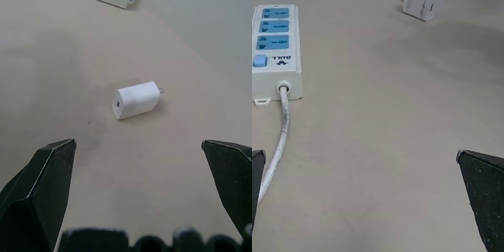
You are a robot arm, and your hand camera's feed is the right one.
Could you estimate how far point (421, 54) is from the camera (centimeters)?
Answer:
About 36.8 cm.
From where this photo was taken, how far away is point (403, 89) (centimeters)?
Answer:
About 30.9 cm.
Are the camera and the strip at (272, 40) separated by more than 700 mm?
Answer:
No.
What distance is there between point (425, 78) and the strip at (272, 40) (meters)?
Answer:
About 0.163 m.
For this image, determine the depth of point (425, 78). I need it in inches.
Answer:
About 12.9 in.
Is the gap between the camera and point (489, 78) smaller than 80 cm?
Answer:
Yes.
